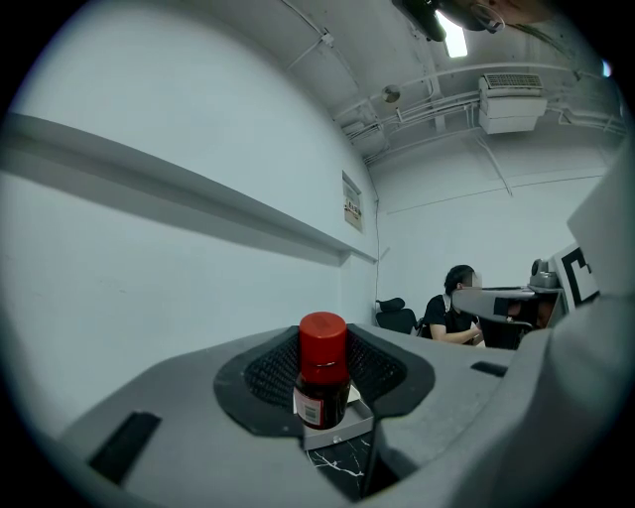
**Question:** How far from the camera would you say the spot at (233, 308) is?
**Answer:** About 23.6 inches.

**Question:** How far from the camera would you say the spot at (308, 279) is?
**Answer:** About 40.3 inches.

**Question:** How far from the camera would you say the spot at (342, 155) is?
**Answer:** About 56.9 inches.

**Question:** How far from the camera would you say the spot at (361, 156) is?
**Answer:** About 81.5 inches.

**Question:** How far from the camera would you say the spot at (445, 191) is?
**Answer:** About 60.0 inches.

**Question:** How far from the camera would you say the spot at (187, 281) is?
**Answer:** About 18.2 inches.

